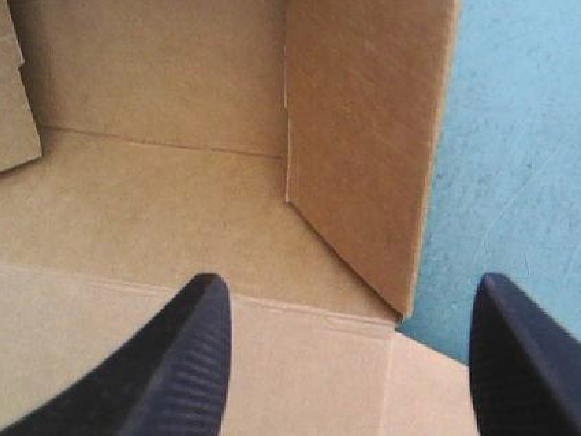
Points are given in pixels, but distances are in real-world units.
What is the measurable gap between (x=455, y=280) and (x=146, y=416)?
31.8 centimetres

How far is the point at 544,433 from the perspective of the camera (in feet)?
0.275

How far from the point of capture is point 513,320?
0.325 ft

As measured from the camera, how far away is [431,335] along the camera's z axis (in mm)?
377

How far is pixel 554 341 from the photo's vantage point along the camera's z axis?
0.094 meters

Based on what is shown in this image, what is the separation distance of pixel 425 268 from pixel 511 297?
0.921 feet

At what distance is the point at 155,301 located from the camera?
0.959ft

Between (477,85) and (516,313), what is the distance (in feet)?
1.046

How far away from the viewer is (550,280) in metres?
0.372

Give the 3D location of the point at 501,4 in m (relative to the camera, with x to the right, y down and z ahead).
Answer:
(0.130, -0.132, 0.401)

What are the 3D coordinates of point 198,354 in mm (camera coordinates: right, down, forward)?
(-13, 20, 102)

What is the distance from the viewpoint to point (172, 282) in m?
0.298

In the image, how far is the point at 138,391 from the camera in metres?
0.085

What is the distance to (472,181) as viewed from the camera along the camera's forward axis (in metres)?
0.387

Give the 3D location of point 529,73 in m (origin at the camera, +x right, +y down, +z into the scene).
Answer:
(0.144, -0.087, 0.392)

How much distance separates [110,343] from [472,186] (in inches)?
8.50
